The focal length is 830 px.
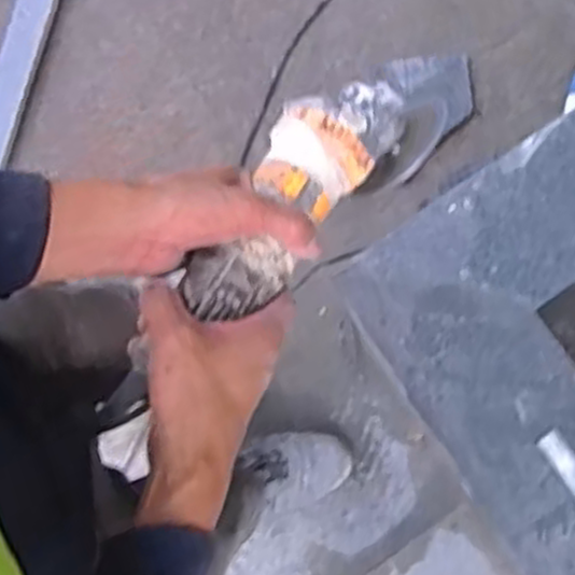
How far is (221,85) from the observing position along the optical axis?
159.2cm

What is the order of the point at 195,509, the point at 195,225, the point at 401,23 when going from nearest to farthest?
the point at 195,509
the point at 195,225
the point at 401,23

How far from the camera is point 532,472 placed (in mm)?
969

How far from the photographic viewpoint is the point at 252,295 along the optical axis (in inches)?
22.30

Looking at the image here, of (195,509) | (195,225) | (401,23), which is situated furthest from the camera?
(401,23)

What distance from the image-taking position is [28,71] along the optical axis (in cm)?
166.6

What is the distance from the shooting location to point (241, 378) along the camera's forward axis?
53.1cm

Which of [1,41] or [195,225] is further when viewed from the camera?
[1,41]

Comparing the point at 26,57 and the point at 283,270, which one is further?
the point at 26,57

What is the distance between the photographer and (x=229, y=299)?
0.560m

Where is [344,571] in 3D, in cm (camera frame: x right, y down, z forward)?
(9.7, 46.0, 142.1)

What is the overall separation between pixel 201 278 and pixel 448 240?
1.737 feet

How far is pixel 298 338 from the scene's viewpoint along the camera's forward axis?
1.470 meters

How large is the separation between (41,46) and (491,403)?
116.3 cm

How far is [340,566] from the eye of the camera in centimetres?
142.4

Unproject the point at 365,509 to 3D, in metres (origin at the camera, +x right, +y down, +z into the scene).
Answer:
(0.134, 0.368, 1.434)

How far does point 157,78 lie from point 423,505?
928 millimetres

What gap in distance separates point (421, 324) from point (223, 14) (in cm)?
89.3

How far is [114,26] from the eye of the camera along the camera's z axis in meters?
1.655

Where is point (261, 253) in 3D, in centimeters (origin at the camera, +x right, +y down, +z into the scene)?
(-1.7, -2.3, 56.7)

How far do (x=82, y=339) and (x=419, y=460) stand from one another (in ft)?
2.659

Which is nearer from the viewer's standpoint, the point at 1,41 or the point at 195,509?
the point at 195,509

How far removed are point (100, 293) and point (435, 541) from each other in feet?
2.624
